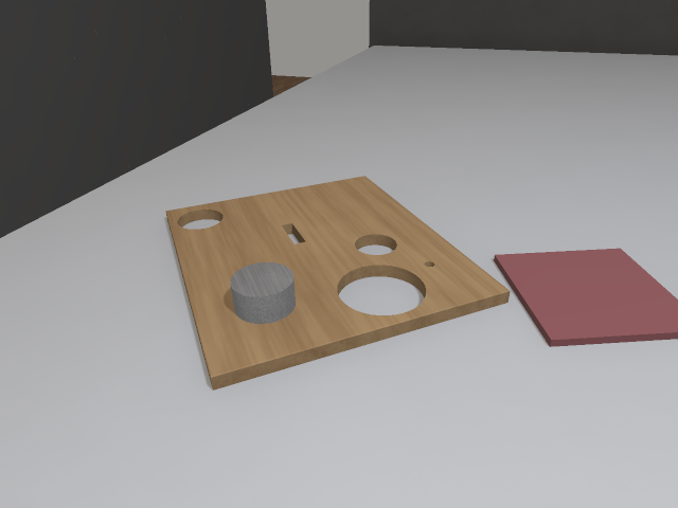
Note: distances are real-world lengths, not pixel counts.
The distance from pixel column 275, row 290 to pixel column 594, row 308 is 17.4 cm.
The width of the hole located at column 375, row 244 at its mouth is 2.8 cm.
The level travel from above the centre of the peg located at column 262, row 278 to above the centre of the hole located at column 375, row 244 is 9.3 cm.
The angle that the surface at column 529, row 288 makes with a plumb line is 90 degrees.
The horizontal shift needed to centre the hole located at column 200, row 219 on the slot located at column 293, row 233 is 7.5 cm.
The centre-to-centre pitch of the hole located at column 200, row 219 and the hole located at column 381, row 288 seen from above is 15.8 cm.
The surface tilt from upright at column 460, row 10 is 0 degrees.
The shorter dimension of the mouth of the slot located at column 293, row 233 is 0.8 cm.
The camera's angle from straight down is 59 degrees.
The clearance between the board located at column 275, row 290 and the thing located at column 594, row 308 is 0.7 cm.
